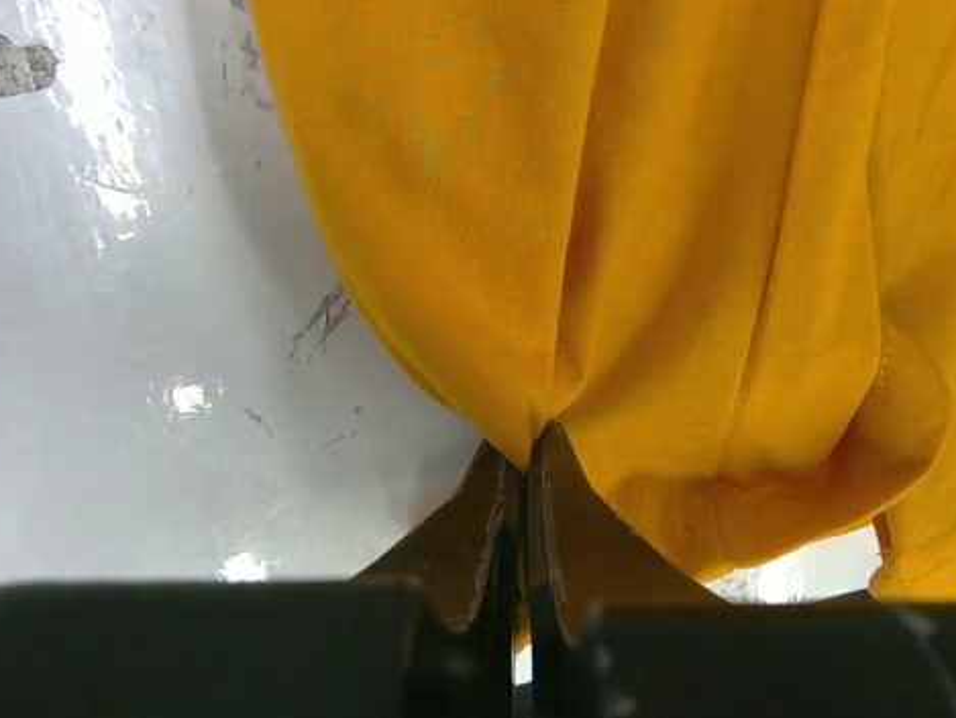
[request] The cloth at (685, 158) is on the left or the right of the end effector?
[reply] Right.
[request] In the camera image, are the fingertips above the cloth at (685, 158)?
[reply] No.
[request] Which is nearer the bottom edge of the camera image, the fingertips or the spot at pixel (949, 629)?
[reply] The spot at pixel (949, 629).
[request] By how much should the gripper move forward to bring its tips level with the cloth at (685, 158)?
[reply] Approx. 0.9 inches.
